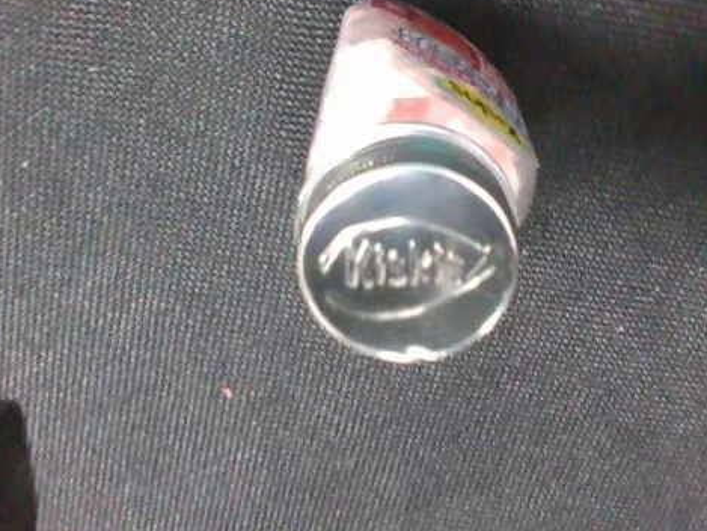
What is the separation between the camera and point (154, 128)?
0.714ft

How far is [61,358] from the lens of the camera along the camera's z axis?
24.9 cm

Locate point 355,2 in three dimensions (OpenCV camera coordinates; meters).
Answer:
(0.000, -0.058, 0.200)

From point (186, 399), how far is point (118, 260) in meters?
0.04

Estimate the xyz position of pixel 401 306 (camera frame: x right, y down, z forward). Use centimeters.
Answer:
(0.7, 0.6, 13.5)

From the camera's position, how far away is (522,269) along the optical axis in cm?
22.8

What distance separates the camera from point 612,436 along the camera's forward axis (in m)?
0.25

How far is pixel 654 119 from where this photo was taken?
208mm

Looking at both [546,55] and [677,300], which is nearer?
[546,55]

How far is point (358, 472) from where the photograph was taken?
0.26m

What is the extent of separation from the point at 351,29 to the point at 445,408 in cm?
11.3

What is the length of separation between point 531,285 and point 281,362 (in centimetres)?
6.9

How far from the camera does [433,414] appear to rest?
0.818ft

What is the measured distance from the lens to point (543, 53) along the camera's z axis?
203 mm

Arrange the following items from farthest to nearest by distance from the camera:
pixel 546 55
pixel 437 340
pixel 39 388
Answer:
pixel 39 388 → pixel 546 55 → pixel 437 340

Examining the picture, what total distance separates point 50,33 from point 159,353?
0.09 metres

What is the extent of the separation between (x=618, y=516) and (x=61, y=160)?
0.18 metres

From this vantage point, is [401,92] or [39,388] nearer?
[401,92]

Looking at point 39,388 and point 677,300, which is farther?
point 39,388

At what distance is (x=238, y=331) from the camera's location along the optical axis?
242 millimetres

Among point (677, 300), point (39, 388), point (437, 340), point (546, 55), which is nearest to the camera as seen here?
point (437, 340)

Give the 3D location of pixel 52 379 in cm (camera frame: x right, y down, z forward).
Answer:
(-8.2, 3.1, 25.2)

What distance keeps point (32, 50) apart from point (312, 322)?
95 millimetres
